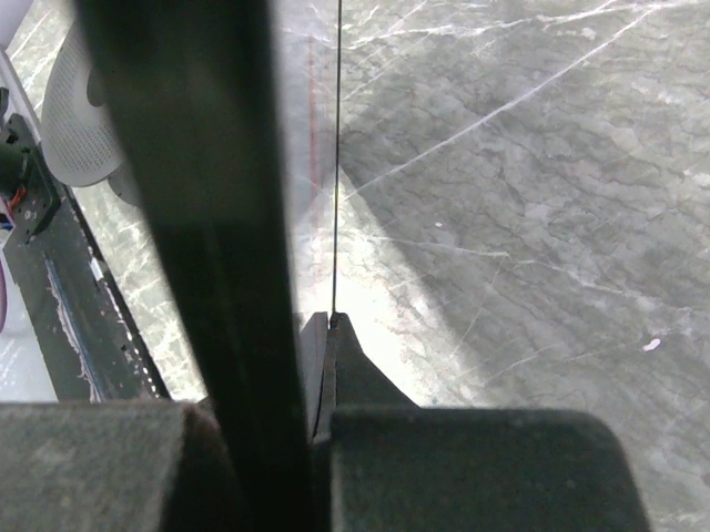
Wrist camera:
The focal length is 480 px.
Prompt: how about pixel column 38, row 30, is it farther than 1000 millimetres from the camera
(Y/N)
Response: N.

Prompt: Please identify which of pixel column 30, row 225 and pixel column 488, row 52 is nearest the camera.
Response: Pixel column 488, row 52.

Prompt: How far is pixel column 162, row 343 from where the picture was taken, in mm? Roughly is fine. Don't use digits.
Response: Four hundred nine millimetres.

